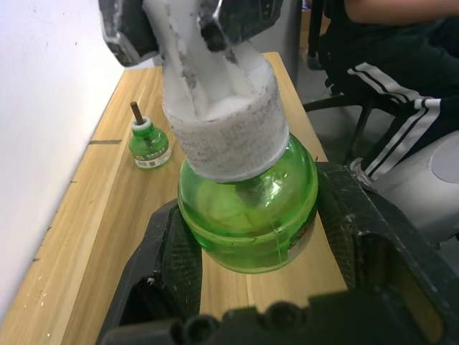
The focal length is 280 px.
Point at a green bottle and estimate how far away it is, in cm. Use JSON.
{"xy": [252, 224], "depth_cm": 7.4}
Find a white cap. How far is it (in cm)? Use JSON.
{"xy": [222, 106], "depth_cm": 5.8}
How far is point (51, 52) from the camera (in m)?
0.317
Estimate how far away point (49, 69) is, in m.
0.314
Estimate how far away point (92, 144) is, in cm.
36.1
